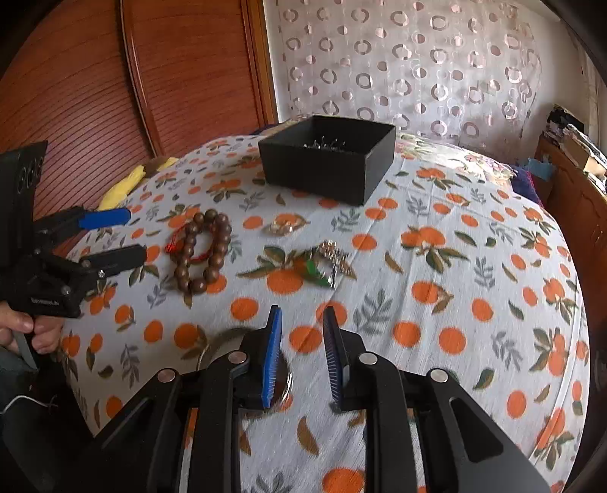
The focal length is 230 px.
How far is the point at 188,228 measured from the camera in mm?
214

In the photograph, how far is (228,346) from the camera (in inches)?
5.61

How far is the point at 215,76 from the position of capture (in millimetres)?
821

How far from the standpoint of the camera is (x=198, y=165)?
361 millimetres

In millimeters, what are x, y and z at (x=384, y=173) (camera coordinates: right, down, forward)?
(101, -100, 261)

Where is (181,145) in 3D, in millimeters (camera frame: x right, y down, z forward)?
(-524, -477, 838)

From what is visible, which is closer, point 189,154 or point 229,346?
point 229,346

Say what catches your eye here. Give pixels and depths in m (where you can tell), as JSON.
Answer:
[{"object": "wooden bead bracelet", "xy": [201, 250]}, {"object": "gold ring", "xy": [285, 226]}, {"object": "black box", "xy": [329, 159], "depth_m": 0.206}]

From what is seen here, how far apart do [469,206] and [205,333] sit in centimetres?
29.5

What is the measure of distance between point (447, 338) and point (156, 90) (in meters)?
1.080

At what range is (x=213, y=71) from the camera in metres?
0.793

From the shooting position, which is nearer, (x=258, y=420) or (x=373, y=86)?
(x=258, y=420)

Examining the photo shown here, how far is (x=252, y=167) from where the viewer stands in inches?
12.61

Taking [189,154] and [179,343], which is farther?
[189,154]

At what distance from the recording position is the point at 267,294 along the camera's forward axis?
0.170 metres

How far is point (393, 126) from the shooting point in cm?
24.9

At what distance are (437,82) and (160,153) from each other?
194.4cm

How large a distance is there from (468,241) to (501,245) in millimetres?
45
